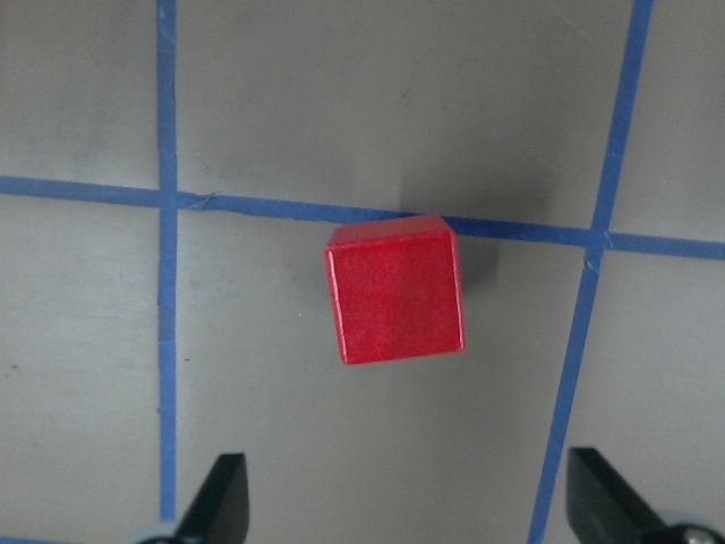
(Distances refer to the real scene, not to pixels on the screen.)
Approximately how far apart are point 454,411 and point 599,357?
89 mm

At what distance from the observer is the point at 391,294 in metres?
0.20

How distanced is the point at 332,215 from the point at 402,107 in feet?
0.22

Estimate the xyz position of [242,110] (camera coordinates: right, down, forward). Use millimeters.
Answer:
(-63, -84, 273)

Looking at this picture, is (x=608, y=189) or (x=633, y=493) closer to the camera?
(x=633, y=493)

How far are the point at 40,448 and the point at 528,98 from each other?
1.153 ft

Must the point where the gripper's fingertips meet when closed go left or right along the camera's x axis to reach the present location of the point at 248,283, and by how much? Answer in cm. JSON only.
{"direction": "left", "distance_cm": 7.7}

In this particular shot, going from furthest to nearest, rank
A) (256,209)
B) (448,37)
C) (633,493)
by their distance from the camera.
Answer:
(256,209) > (448,37) > (633,493)

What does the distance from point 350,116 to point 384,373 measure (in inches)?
5.72

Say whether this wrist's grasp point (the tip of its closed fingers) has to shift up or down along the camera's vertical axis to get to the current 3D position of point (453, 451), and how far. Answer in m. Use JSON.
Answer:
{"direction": "down", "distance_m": 0.051}

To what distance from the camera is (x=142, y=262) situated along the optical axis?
0.966 feet

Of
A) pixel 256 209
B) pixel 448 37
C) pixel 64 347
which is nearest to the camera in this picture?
pixel 448 37

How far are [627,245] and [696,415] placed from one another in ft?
0.38

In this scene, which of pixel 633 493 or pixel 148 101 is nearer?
pixel 633 493

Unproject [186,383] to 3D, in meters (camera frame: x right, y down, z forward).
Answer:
(-0.106, 0.066, 0.312)

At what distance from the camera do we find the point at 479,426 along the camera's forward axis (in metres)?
0.32

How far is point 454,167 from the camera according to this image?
27.8cm

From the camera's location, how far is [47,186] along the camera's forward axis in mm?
285

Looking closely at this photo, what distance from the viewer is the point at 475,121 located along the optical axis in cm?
27.2

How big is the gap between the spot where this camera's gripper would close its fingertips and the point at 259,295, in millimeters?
161

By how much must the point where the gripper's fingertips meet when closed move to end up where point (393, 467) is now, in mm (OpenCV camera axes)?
(6, 62, 163)

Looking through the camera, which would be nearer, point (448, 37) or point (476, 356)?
point (448, 37)

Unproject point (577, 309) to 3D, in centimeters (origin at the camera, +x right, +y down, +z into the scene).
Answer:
(11.9, 2.1, 29.6)

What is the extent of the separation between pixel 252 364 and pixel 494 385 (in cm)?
14.2

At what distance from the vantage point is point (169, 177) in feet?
0.93

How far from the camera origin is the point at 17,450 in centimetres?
32.6

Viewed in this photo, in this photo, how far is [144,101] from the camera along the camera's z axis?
0.897 ft
